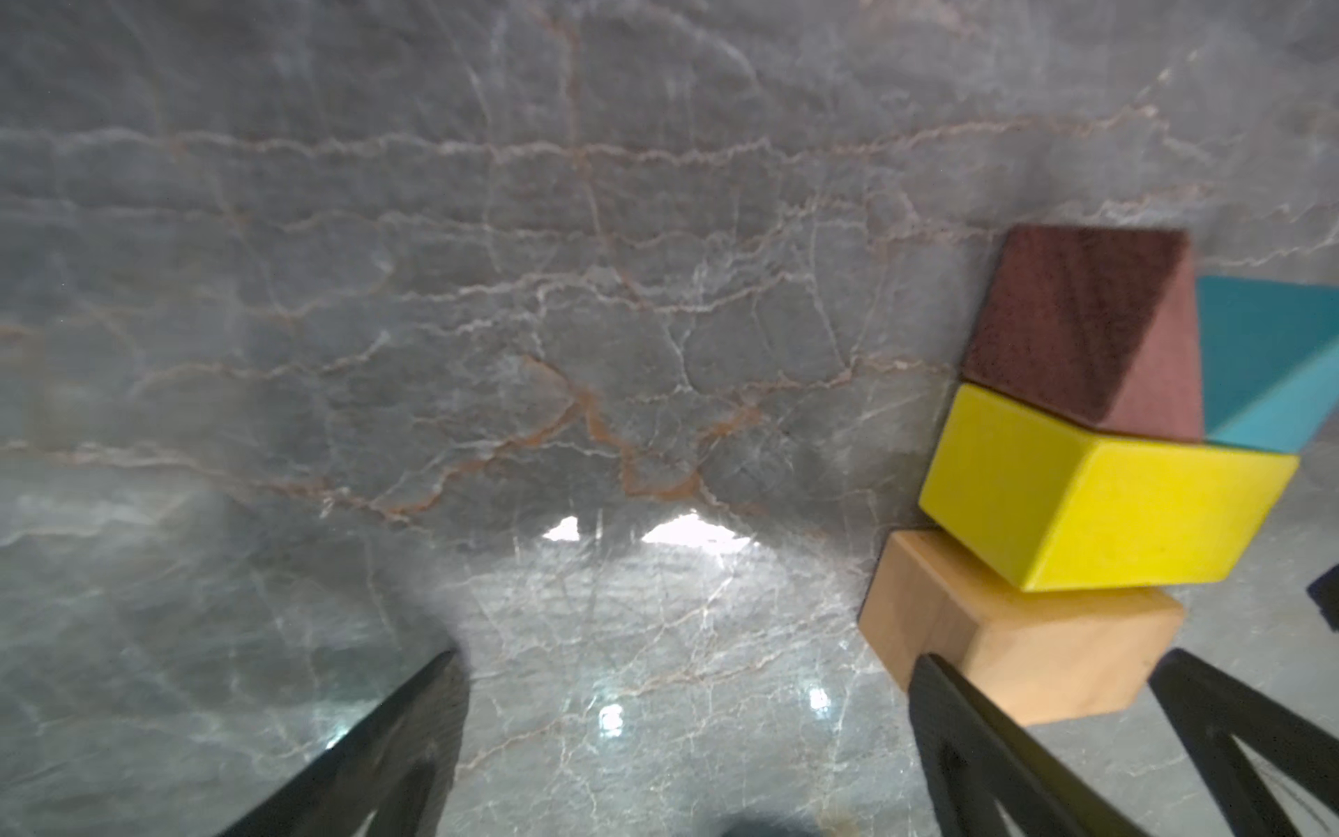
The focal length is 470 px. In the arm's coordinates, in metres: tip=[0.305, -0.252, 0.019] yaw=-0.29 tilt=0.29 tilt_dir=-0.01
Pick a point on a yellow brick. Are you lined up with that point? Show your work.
Yellow brick: at (1081, 510)
Where the gripper would land: (670, 644)
Offset right in the picture ≈ 0.065 m
Offset up in the picture ≈ 0.039 m
Picture right, in the arm's axes = (cos(yaw), sin(yaw)) = (cos(-0.29), sin(-0.29)) = (0.958, -0.286)
Picture up, in the arm's axes = (-sin(yaw), cos(yaw)) = (0.286, 0.958)
Move = offset right × picture right + offset up × picture up = 0.065 × (0.958, -0.286) + 0.039 × (0.286, 0.958) = (0.073, 0.019) m
New position = tip + move = (0.305, -0.252) + (0.073, 0.019) = (0.378, -0.233) m
Length of the move = √(0.073² + 0.019²) = 0.075 m
Lined up (within 0.02 m)? 0.075 ≥ 0.02, so no
